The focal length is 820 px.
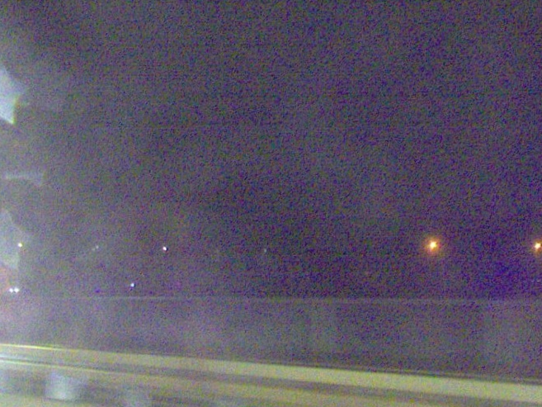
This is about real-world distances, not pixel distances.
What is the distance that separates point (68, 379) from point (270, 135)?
771 centimetres

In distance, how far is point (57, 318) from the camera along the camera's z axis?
14.3 metres

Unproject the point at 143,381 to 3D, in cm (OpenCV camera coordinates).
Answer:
(-127, 169, 791)

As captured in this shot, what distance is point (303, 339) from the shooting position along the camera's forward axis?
10.4 metres

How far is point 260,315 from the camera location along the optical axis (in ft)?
36.0

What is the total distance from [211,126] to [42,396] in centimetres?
817

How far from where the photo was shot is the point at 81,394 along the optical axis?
939 cm

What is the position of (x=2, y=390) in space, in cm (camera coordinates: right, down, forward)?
(-339, 227, 1008)

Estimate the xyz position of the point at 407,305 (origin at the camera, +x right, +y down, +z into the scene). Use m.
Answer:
(1.54, 1.13, 9.43)

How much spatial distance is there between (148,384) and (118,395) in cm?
166

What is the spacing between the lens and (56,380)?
10850 millimetres

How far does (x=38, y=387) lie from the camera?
1039 centimetres

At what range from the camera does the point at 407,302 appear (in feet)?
31.0

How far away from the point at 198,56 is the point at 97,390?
313 inches

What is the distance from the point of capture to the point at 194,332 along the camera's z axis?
11715 mm

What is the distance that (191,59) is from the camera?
7.20 ft
